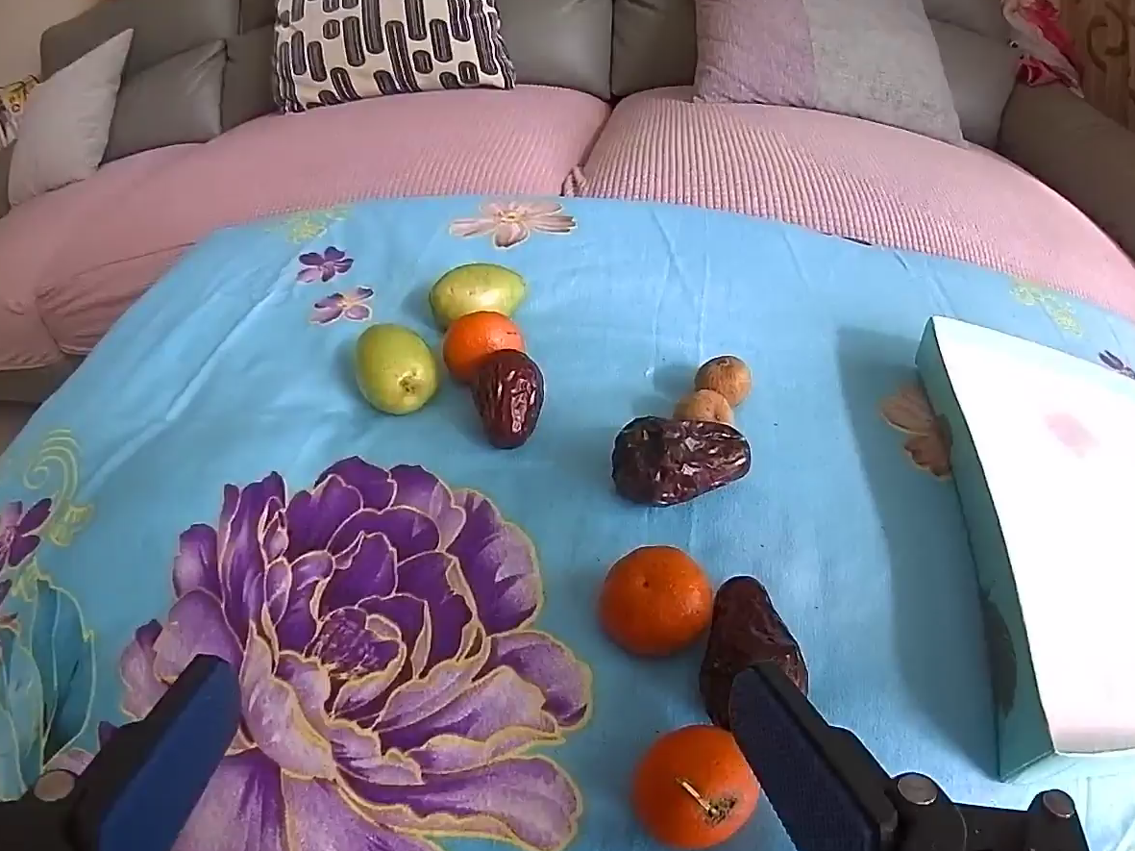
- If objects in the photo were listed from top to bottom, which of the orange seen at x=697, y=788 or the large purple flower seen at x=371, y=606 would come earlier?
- The large purple flower.
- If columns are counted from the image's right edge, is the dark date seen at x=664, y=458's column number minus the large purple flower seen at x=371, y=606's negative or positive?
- Negative.
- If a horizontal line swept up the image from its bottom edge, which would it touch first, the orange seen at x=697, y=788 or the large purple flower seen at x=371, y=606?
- The orange.
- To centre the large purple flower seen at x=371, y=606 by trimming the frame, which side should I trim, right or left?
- Right.
